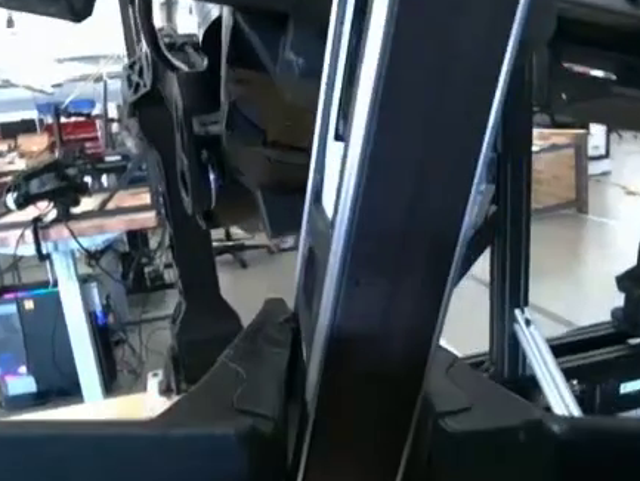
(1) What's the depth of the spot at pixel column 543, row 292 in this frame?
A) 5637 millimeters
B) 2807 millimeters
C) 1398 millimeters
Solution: B) 2807 millimeters
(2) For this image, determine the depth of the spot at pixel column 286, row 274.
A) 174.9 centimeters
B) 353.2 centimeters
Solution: B) 353.2 centimeters
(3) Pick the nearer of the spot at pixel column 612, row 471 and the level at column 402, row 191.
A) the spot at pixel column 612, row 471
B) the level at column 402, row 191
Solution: A) the spot at pixel column 612, row 471
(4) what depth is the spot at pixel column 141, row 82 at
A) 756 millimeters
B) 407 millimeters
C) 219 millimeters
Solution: B) 407 millimeters
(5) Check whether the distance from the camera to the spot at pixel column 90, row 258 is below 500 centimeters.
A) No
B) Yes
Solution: B) Yes
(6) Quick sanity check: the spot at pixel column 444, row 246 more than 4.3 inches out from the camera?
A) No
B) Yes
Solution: A) No
